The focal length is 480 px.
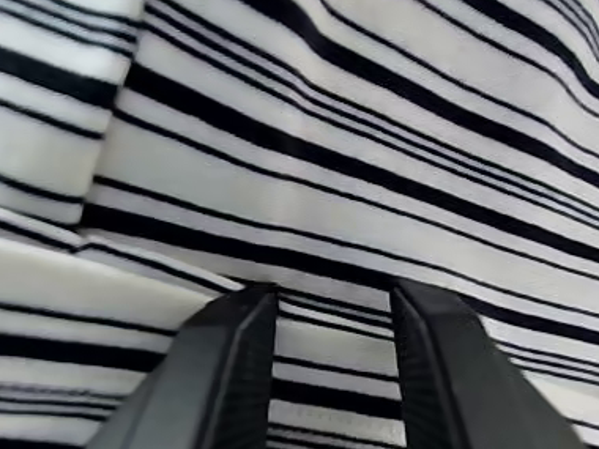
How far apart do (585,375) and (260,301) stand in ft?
0.326

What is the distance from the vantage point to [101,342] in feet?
0.284

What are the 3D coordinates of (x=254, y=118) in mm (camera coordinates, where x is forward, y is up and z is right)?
(96, 21, -9)

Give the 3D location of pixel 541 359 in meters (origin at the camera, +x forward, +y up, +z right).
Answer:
(0.124, -0.037, 0.066)

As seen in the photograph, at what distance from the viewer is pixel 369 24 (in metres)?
0.105

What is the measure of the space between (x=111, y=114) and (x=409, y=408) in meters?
0.072

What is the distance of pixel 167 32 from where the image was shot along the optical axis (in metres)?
0.092

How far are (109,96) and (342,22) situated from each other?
0.049 m

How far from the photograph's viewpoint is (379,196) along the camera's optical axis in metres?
0.109

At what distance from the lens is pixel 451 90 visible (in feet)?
0.364

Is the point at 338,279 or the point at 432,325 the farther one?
the point at 338,279

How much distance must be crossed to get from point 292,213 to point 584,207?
0.267ft

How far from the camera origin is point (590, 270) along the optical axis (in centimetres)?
12.4

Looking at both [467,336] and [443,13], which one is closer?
[467,336]

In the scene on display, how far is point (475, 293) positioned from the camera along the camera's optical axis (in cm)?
11.7

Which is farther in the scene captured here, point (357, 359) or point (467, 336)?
point (357, 359)

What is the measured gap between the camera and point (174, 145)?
93 mm

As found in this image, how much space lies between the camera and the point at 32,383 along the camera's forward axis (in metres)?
0.084

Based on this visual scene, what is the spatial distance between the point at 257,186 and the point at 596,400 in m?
0.114

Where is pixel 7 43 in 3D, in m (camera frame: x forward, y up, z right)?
(0.084, 0.029, -0.047)
